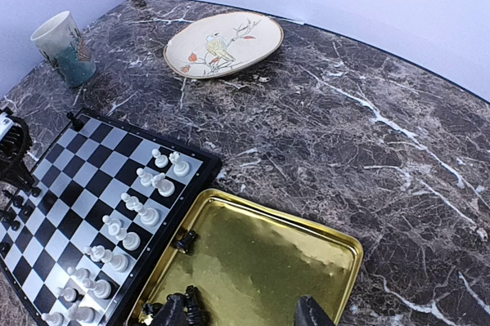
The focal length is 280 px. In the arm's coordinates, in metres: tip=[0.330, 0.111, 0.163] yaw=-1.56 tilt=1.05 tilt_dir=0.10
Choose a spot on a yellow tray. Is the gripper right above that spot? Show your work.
Yellow tray: pixel (258, 257)
Where the gripper would land: (267, 324)
Error right in the image ≈ -0.006 m
Error up in the image ≈ 0.063 m
Image right, in the arm's axes = (cos(yaw), sin(yaw)) = (cos(-1.56), sin(-1.56)) = (0.011, -1.000)
Image up, in the arm's axes = (-sin(yaw), cos(yaw)) = (1.000, 0.011)
Move = error right × image right + error up × image up = -0.006 × (0.011, -1.000) + 0.063 × (1.000, 0.011) = (0.063, 0.007) m
Goal = tip + move = (0.330, 0.111) + (0.063, 0.007) = (0.393, 0.118) m
Distance to move = √(0.063² + 0.007²) = 0.063 m
Lined up (within 0.02 m)? 0.063 ≥ 0.02, so no
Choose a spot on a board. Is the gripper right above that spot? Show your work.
Board: pixel (89, 165)
Where the gripper would land: (267, 324)
Error right in the image ≈ -0.225 m
Error up in the image ≈ 0.183 m
Image right, in the arm's axes = (cos(yaw), sin(yaw)) = (cos(-1.56), sin(-1.56)) = (0.011, -1.000)
Image up, in the arm's axes = (-sin(yaw), cos(yaw)) = (1.000, 0.011)
Move = error right × image right + error up × image up = -0.225 × (0.011, -1.000) + 0.183 × (1.000, 0.011) = (0.181, 0.227) m
Goal = tip + move = (0.330, 0.111) + (0.181, 0.227) = (0.511, 0.338) m
Distance to move = √(0.181² + 0.227²) = 0.290 m
Lined up (within 0.02 m)? 0.290 ≥ 0.02, so no
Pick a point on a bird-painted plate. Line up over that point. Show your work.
Bird-painted plate: pixel (222, 44)
Where the gripper would land: (267, 324)
Error right in the image ≈ -0.050 m
Error up in the image ≈ 0.410 m
Image right, in the arm's axes = (cos(yaw), sin(yaw)) = (cos(-1.56), sin(-1.56)) = (0.011, -1.000)
Image up, in the arm's axes = (-sin(yaw), cos(yaw)) = (1.000, 0.011)
Move = error right × image right + error up × image up = -0.050 × (0.011, -1.000) + 0.410 × (1.000, 0.011) = (0.409, 0.055) m
Goal = tip + move = (0.330, 0.111) + (0.409, 0.055) = (0.739, 0.166) m
Distance to move = √(0.409² + 0.055²) = 0.413 m
Lined up already (within 0.02 m)? 0.413 ≥ 0.02, so no
